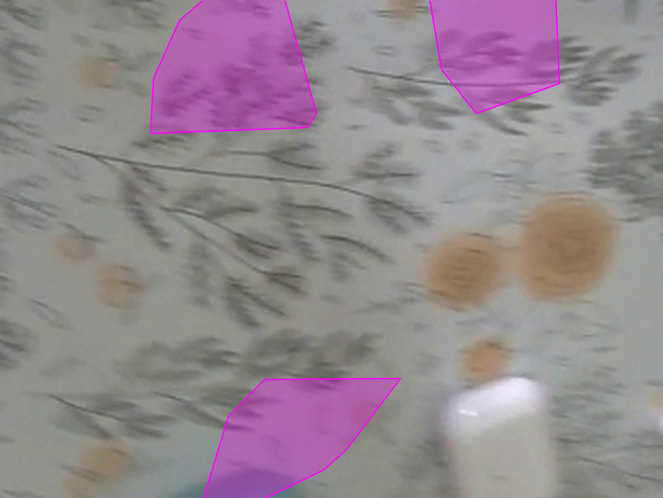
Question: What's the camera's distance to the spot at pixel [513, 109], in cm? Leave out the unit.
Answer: 29.1

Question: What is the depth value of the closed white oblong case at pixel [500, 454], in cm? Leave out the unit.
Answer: 30.3

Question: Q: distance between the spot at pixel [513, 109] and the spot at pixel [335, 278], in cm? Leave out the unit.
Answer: 8.8

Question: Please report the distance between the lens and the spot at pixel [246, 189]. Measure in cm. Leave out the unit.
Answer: 27.7

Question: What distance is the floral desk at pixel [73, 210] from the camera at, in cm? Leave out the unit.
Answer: 26.7

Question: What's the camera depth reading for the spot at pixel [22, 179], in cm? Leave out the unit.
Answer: 26.1

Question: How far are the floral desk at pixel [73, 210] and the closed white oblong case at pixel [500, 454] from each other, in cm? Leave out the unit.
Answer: 17.0

